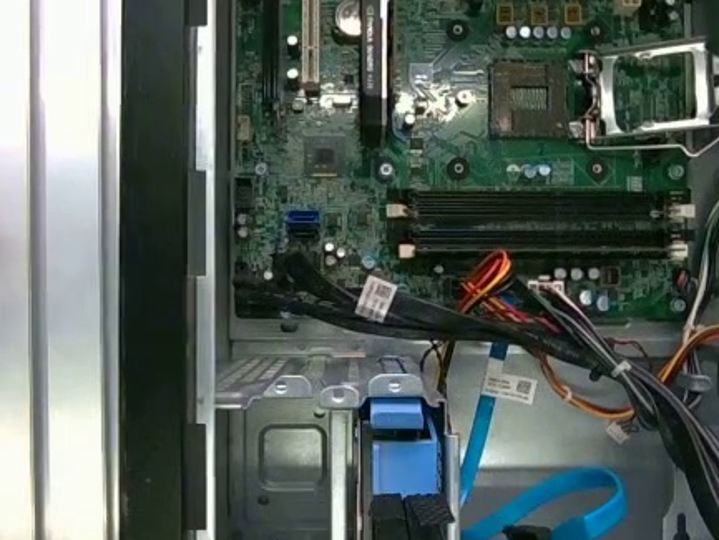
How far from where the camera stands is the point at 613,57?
1.143ft

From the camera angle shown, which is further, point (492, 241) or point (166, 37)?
point (492, 241)

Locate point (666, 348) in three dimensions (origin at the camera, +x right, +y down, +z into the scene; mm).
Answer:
(167, 43, 357)

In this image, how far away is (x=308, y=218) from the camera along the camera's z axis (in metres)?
0.345

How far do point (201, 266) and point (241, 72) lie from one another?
18.7 centimetres

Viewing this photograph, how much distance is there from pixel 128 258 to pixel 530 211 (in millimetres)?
221

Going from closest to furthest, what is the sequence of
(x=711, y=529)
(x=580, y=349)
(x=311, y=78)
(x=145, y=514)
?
(x=145, y=514) < (x=711, y=529) < (x=580, y=349) < (x=311, y=78)

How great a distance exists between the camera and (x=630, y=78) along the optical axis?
356mm

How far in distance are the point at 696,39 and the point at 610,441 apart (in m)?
0.218

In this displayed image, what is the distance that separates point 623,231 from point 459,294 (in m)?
0.093

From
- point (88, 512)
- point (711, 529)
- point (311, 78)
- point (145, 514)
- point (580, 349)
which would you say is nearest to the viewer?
point (145, 514)

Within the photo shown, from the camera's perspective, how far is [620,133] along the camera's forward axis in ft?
1.127

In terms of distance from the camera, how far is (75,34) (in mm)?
371

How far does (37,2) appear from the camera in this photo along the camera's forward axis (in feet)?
1.214

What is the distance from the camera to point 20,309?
0.369 metres

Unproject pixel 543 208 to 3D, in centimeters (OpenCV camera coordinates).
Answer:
(9.7, -3.2, 34.6)

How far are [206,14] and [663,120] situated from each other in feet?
0.855

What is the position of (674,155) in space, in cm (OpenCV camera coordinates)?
(17.1, -6.2, 35.4)

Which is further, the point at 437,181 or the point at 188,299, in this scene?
the point at 437,181

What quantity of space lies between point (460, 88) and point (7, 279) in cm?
27.3

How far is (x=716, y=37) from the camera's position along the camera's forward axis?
1.113 ft

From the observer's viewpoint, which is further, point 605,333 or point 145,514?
point 605,333

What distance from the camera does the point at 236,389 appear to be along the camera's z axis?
231 millimetres
